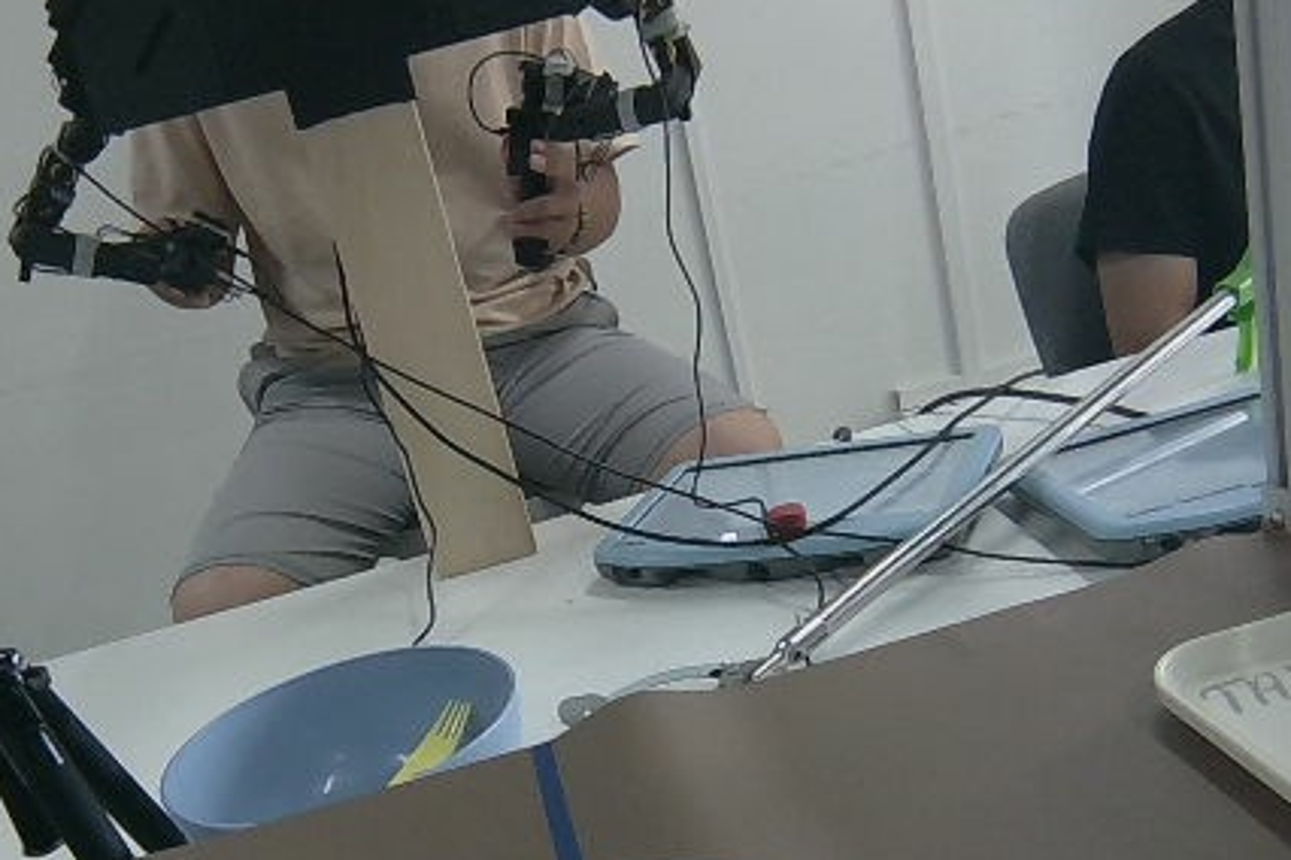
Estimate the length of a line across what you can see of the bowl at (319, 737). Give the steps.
Physical size ~ 19.3 cm
Edge pixels: (161, 785), (512, 680)
Apparent size = sqrt((512 - 161)**2 + (785 - 680)**2) = 366 px
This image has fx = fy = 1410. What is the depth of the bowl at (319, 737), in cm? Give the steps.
Depth = focal length * physical size / apparent size = 1410 * 19.3 / 366 = 74.4 cm
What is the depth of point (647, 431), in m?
1.41
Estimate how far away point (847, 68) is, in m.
2.43
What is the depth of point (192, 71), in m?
1.09
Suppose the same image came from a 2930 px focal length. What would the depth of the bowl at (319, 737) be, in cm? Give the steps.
Depth = focal length * physical size / apparent size = 2930 * 19.3 / 366 = 154.5 cm
